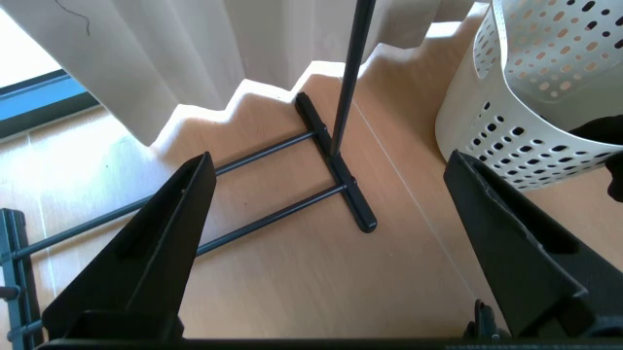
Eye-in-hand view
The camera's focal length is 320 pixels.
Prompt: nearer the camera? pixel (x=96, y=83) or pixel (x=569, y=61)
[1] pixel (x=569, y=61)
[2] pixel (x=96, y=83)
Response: 2

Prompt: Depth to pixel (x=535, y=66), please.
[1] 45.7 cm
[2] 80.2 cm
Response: 2

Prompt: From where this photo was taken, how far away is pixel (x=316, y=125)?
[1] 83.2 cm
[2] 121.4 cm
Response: 1

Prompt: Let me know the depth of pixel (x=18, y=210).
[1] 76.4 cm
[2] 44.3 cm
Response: 1

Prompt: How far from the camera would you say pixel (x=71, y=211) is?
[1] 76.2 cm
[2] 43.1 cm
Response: 1

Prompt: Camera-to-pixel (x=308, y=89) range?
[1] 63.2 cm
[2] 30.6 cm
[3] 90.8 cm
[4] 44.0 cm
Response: 3

